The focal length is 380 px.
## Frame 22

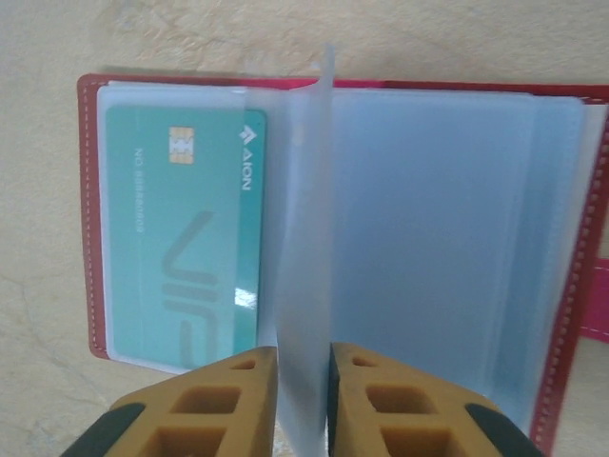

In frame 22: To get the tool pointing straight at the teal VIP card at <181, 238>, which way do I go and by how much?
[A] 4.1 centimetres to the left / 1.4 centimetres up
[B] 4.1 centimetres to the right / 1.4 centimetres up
A
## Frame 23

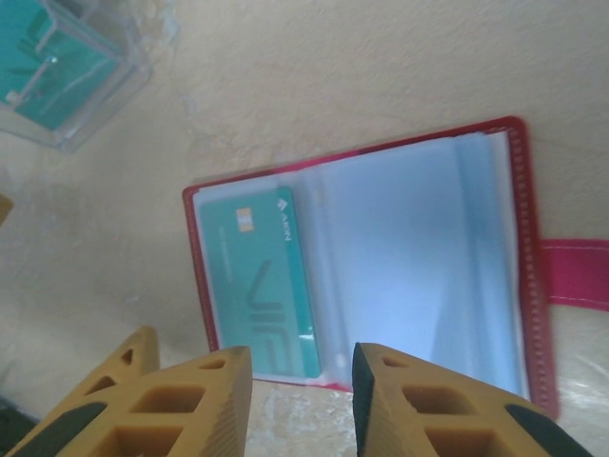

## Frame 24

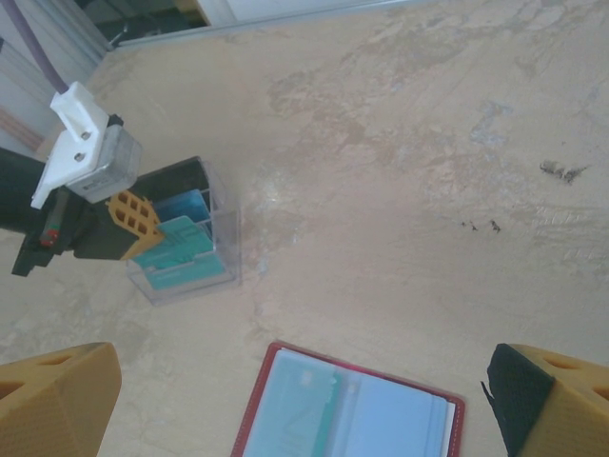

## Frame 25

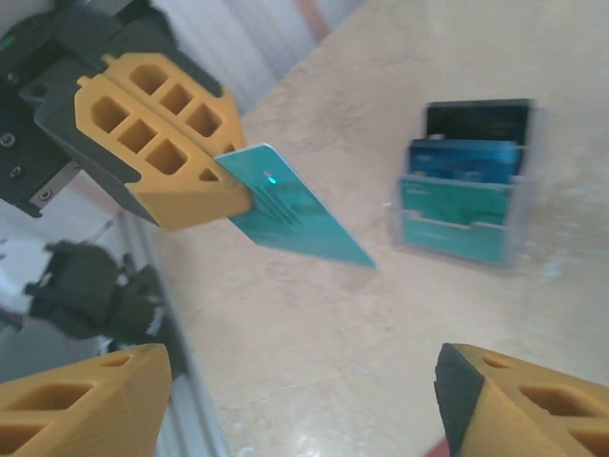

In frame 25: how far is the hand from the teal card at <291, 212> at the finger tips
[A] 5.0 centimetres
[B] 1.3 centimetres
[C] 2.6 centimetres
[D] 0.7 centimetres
A
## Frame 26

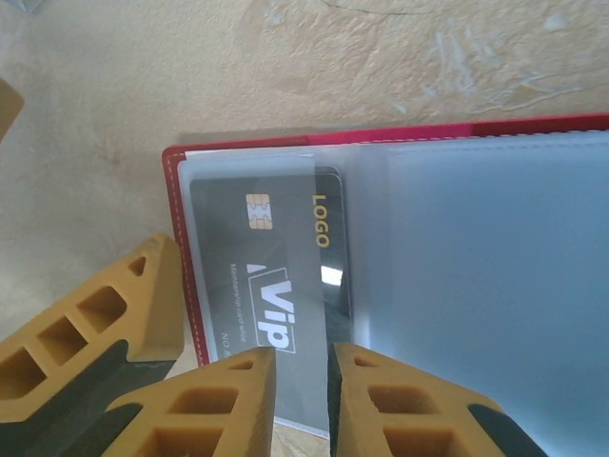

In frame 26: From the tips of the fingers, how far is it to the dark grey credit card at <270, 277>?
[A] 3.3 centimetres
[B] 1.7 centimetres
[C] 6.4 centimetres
A
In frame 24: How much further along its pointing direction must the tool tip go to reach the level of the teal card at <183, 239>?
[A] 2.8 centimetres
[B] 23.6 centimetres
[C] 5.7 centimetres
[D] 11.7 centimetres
B
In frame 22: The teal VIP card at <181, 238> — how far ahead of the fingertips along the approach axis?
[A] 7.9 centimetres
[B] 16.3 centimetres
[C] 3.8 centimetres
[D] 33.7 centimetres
C
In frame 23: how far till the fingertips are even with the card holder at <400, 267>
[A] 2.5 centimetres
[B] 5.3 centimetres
B
